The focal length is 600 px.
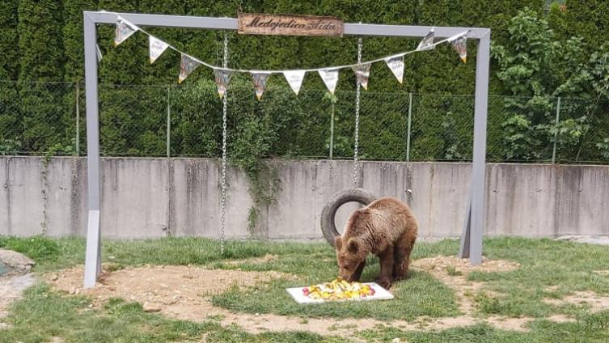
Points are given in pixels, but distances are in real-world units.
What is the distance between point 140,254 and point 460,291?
4958mm

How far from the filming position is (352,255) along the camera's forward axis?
7.69 metres

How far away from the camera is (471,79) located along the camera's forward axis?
13055 millimetres

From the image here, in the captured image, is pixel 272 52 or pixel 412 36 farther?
pixel 272 52

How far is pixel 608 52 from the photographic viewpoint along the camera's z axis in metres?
13.0

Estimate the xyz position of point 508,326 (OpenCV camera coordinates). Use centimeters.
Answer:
(216, 164, 636)

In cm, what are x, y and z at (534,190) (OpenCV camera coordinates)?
(469, 39, 1223)

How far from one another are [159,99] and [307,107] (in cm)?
292

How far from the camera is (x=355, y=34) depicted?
8.91 metres

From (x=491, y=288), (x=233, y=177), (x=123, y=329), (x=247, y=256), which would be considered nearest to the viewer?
(x=123, y=329)

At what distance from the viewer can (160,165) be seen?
37.1 feet

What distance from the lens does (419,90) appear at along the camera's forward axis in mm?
13023

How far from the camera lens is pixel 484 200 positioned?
1210cm

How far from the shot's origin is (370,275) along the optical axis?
855 cm

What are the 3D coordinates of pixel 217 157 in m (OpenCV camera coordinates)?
(-1.71, -0.28, 11.76)

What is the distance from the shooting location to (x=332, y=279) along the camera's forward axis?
8.24 metres

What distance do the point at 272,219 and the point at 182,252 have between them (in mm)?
2451

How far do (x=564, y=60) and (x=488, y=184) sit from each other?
349 centimetres

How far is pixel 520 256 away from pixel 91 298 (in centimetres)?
673

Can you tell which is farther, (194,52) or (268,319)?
(194,52)

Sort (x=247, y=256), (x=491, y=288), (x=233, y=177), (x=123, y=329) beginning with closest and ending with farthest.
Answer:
(x=123, y=329) → (x=491, y=288) → (x=247, y=256) → (x=233, y=177)

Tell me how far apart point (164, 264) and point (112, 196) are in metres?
2.83

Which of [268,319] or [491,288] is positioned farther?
[491,288]
